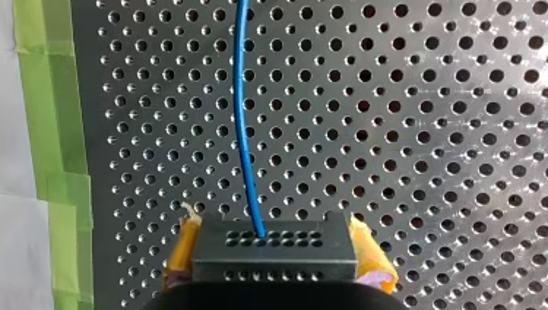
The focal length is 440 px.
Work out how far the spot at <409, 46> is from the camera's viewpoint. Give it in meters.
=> 0.288 meters
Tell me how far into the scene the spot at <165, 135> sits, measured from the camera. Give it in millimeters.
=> 333 millimeters
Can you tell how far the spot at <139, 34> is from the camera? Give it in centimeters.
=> 32.2 centimeters
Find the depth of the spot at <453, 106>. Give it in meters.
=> 0.293 meters
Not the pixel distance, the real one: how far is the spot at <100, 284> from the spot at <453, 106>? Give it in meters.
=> 0.312 meters
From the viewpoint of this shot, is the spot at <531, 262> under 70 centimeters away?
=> Yes
